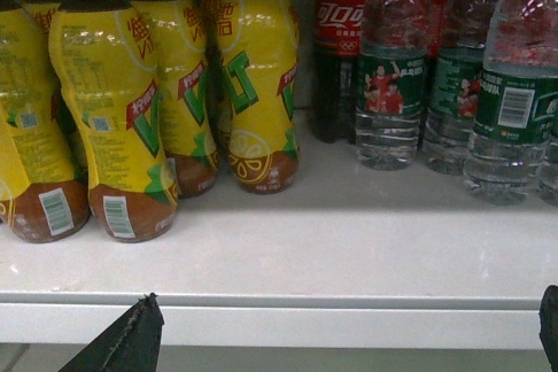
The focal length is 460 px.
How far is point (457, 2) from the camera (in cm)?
40.3
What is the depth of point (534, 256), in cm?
35.2
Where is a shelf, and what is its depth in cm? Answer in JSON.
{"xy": [308, 242], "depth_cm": 36.9}
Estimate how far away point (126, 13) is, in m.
0.29
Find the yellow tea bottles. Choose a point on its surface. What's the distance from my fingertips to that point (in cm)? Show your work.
Where the fingertips would meet: pixel (346, 319), depth ≈ 10.0 cm
Yellow tea bottles: pixel (114, 99), depth ≈ 30.2 cm
Forward = object depth - fingertip depth = 30.2 - 10.0 = 20.2 cm
Right of the fingertips ≈ -13.5 cm
Down from the fingertips ≈ -9.9 cm
Distance = √(forward² + right² + down²) = √(20.2² + (-13.5)² + (-9.9)²) = 26.2 cm
